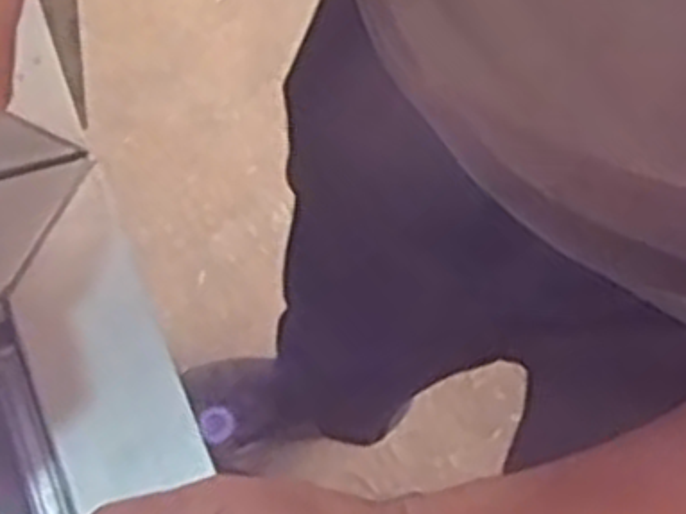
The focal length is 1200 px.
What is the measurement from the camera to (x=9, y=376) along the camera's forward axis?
0.45m

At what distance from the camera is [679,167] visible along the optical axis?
0.981 feet

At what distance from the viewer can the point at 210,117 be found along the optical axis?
5.278 ft

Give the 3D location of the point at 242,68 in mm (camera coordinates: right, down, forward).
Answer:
(-142, -264, 1678)

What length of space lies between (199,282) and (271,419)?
24.3cm

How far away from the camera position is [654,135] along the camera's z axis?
0.974 ft

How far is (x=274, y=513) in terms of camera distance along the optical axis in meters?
0.38

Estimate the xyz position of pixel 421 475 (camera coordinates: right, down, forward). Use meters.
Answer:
(0.086, 0.245, 1.373)

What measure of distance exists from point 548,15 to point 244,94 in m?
1.37

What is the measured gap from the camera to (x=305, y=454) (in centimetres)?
138.1

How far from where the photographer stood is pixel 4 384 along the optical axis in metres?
0.45

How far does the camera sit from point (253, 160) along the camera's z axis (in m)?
1.59

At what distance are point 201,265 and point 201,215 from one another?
77mm

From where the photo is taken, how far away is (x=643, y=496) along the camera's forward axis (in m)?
0.34

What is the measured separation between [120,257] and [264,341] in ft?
3.21

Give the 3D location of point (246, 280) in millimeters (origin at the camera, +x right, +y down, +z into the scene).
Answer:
(-120, 29, 1470)
